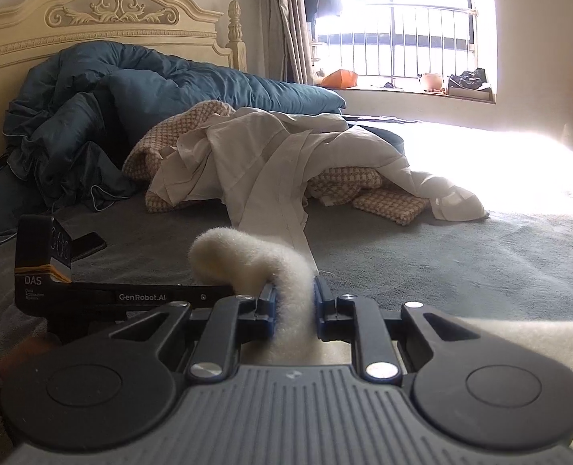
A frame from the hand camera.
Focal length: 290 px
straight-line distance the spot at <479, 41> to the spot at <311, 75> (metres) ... 1.62
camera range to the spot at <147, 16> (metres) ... 1.01
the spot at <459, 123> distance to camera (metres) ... 1.81
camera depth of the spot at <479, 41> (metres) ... 1.82
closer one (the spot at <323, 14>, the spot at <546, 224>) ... spot at <546, 224>
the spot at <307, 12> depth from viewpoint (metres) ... 1.99
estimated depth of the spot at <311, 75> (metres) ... 2.05
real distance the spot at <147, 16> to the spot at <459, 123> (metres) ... 2.11
